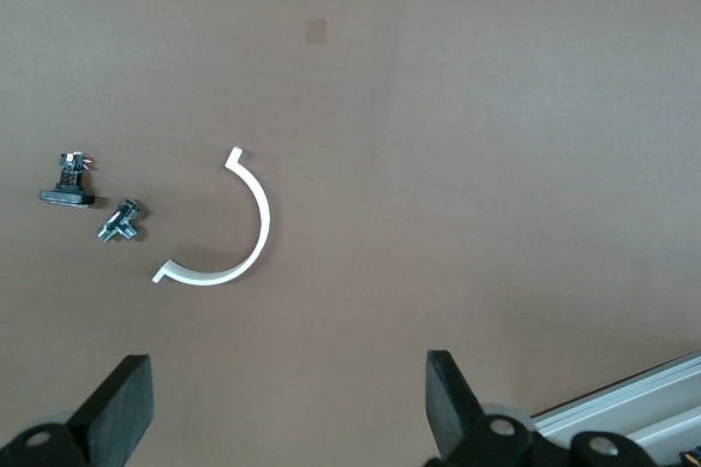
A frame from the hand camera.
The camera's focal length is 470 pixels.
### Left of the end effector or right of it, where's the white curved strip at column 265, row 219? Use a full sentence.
To center on the white curved strip at column 265, row 219, the arm must translate left.

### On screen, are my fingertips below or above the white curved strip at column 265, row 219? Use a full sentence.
In the camera image, the fingertips are below the white curved strip at column 265, row 219.

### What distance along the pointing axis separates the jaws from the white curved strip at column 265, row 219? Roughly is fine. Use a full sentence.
The approach-axis offset between the TCP and the white curved strip at column 265, row 219 is 41 centimeters.

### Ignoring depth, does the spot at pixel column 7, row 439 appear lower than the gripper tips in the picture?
Yes.

